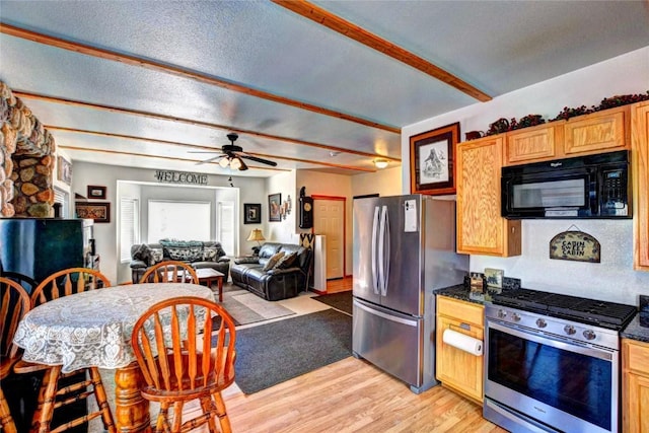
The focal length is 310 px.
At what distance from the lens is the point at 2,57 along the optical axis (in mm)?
2051

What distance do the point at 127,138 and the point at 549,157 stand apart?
4651 millimetres

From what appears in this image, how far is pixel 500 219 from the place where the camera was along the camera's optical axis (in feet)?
7.86

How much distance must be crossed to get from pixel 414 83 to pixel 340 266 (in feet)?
18.0

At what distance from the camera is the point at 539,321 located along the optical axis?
1946 millimetres

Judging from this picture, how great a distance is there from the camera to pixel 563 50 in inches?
79.4

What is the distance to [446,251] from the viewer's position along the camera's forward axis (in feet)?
9.14

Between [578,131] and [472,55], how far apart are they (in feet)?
2.82

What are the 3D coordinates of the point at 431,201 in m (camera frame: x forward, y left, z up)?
(2.67, -0.94, 0.13)

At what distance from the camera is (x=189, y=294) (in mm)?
2121

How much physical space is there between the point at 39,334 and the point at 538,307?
2.84 metres

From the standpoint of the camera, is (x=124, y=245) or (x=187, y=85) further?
(x=124, y=245)

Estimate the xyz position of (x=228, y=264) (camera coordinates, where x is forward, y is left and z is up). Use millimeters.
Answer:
(6941, 2177, -1083)

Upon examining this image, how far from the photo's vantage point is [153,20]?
5.57 feet

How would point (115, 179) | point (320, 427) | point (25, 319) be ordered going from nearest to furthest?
point (25, 319) < point (320, 427) < point (115, 179)

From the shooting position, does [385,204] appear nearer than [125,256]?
Yes

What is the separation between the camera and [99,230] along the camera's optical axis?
20.0 feet

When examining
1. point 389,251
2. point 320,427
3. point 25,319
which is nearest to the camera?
point 25,319

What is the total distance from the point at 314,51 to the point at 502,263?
91.7 inches

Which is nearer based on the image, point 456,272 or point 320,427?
point 320,427

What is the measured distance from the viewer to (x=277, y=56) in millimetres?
2086

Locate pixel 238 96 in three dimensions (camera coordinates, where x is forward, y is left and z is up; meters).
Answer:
(2.76, 0.77, 1.08)

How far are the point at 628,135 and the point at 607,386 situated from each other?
4.75 ft
